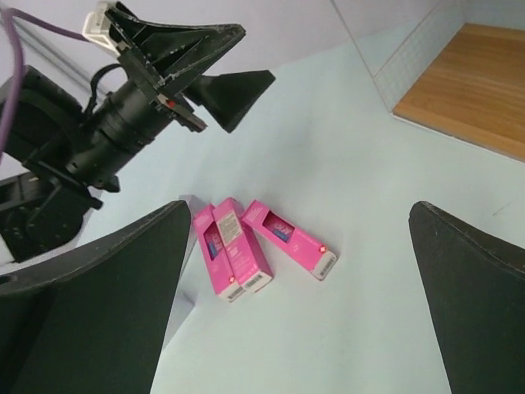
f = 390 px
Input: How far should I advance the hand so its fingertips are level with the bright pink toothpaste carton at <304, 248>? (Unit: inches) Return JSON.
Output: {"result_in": 5.8}
